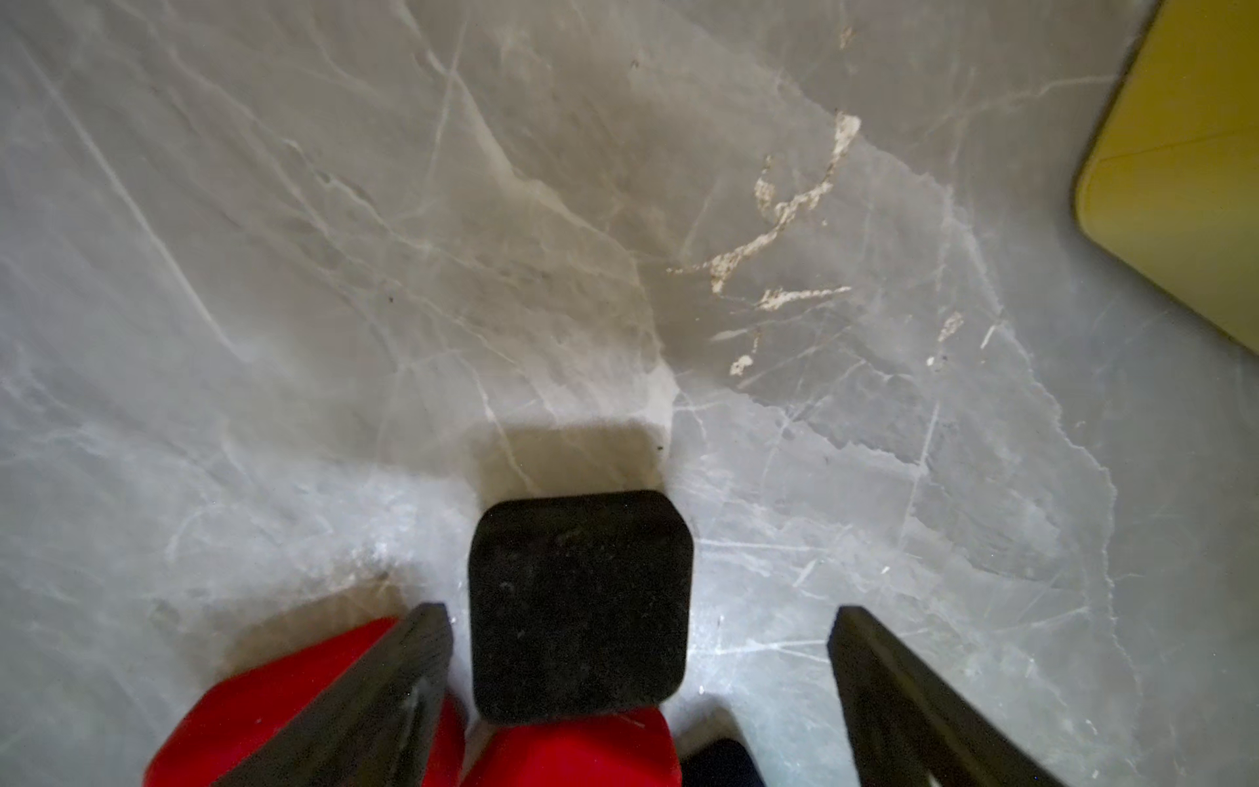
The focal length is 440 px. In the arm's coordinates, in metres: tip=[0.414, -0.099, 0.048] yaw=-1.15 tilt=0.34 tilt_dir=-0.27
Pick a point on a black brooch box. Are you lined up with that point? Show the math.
Black brooch box: at (578, 607)
Spot straight below the gripper: (617, 570)
Error right in the picture ≈ -0.010 m
Error up in the picture ≈ -0.009 m
Picture right, in the arm's axes = (cos(yaw), sin(yaw)) = (cos(-1.15), sin(-1.15)) = (0.408, -0.913)
Picture up, in the arm's axes = (-sin(yaw), cos(yaw)) = (0.913, 0.408)
Move = error right · picture right + error up · picture up = -0.010 · (0.408, -0.913) + (-0.009) · (0.913, 0.408) = (-0.012, 0.005) m
Target = tip + move = (0.414, -0.099) + (-0.012, 0.005) = (0.402, -0.094) m
Length of the move = √((-0.012)² + 0.005²) = 0.013 m
Lined up (within 0.02 m)? 0.013 < 0.02, so yes
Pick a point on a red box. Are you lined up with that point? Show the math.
Red box: at (571, 757)
Spot straight below the gripper: (617, 570)
Error right in the picture ≈ -0.014 m
Error up in the picture ≈ -0.055 m
Picture right, in the arm's axes = (cos(yaw), sin(yaw)) = (cos(-1.15), sin(-1.15)) = (0.408, -0.913)
Picture up, in the arm's axes = (-sin(yaw), cos(yaw)) = (0.913, 0.408)
Move = error right · picture right + error up · picture up = -0.014 · (0.408, -0.913) + (-0.055) · (0.913, 0.408) = (-0.056, -0.010) m
Target = tip + move = (0.414, -0.099) + (-0.056, -0.010) = (0.358, -0.109) m
Length of the move = √((-0.056)² + (-0.010)²) = 0.057 m
Lined up (within 0.02 m)? 0.057 ≥ 0.02, so no
